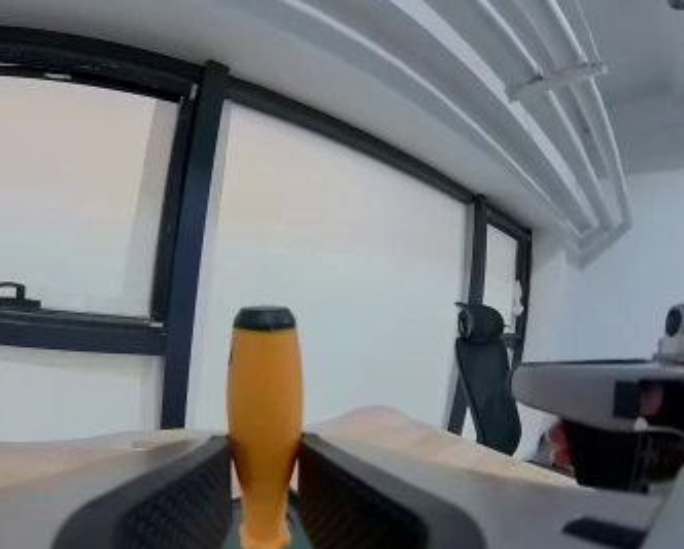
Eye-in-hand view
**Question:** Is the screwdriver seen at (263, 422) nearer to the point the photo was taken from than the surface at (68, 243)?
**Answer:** yep

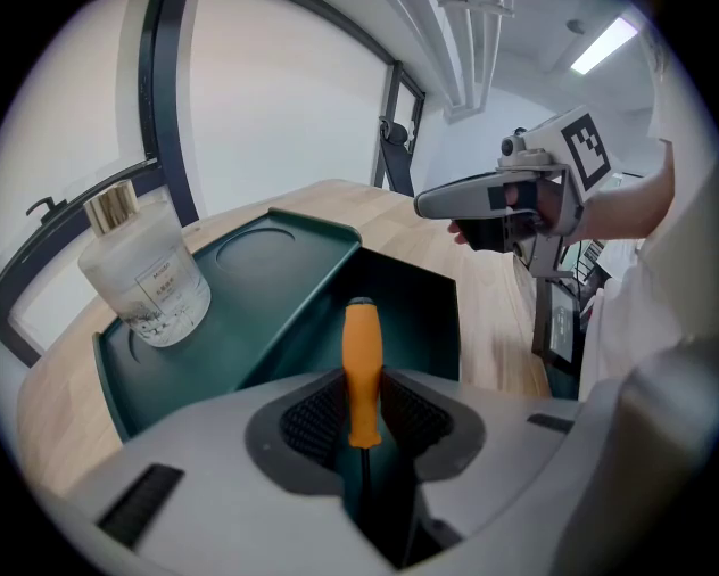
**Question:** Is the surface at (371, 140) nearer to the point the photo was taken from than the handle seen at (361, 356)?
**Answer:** nope

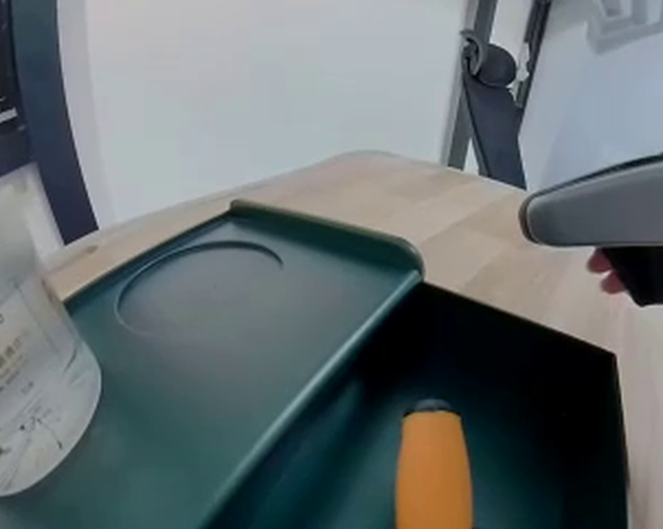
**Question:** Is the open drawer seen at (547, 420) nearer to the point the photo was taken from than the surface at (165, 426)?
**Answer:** nope

